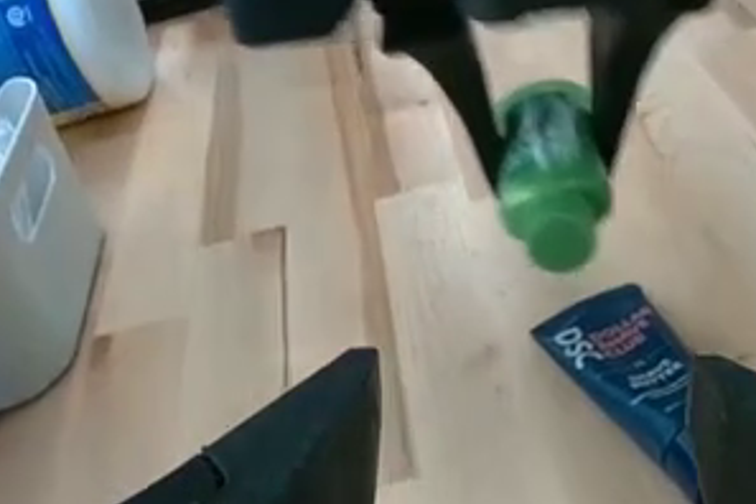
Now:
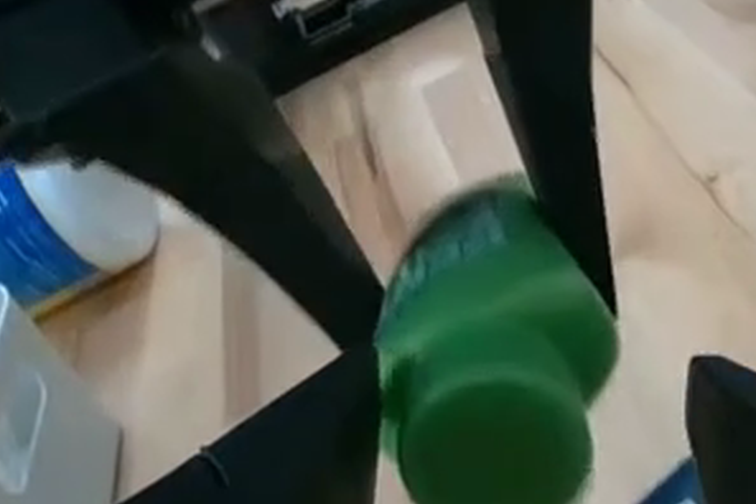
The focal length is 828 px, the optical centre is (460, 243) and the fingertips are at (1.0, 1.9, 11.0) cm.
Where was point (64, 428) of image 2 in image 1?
[64, 211]
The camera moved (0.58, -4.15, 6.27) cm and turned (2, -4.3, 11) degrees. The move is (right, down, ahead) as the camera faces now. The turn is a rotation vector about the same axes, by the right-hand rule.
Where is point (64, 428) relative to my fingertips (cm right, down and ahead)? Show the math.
Same point in image 1: (64, 211)
Lens distortion: small
Corrected for the turn = (64, 211) rotated by (-2, 4.3, -11) degrees = (141, 308)
Parallax in y = 308 - 428 = -120 px
Pixels from centre = 308 - 243 = 65 px
Depth = (focal length × move down - pixels from centre × move ahead) / parallax = (828 × (-4.15) - 65 × 6.27) / (-120) = (-3436.2 - 407.55) / (-120) = -3843.75 / (-120) = 32.0 cm
Right of the camera ≈ -15.5 cm
Down from the camera ≈ 7.3 cm
Offset = (right, down, depth) - fingertips = (-15.5, 7.3, 32.0) - (1.0, 1.9, 11.0) = (-16.5, 5.4, 21.0) cm
Would closing now pinch that exact spot? no
